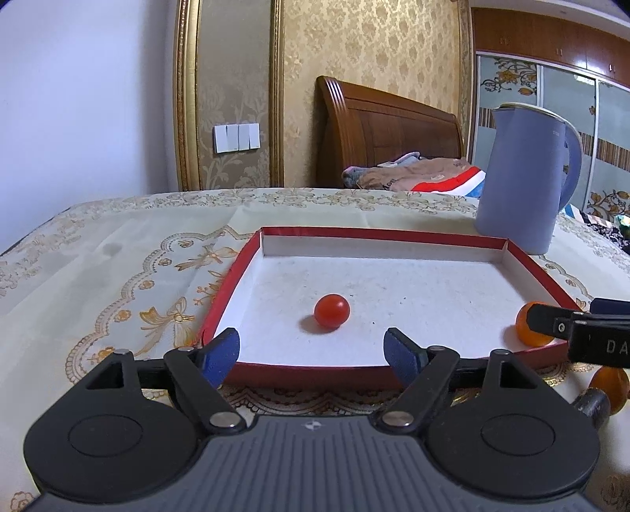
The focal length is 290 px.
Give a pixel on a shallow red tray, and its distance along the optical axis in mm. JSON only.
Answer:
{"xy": [230, 285], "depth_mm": 234}

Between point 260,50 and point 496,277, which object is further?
point 260,50

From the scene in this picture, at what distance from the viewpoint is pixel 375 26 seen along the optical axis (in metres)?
1.199

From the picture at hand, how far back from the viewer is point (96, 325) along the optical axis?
0.212 meters

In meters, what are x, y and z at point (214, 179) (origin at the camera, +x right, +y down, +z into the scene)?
(-0.315, -0.264, 0.886)

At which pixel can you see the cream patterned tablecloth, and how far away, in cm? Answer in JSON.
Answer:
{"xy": [117, 284], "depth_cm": 27.3}

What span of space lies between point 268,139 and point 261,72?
252 millimetres

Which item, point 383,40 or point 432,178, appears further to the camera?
point 383,40

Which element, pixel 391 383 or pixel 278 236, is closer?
pixel 391 383

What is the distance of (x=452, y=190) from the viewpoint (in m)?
1.220

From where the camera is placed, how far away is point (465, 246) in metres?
0.326

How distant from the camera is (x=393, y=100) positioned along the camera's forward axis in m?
1.424

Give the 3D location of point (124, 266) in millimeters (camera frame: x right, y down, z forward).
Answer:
(-229, 5, 308)

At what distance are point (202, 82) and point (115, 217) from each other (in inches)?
20.65

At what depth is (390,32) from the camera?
1301 millimetres

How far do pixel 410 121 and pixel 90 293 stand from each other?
1783 mm

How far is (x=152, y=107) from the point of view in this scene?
720 mm

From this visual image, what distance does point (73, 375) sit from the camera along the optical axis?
15.9 centimetres

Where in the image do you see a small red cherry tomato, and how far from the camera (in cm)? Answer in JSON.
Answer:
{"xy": [332, 310], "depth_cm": 22.2}

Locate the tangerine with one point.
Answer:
[526, 331]

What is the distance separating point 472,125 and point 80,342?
3.641m
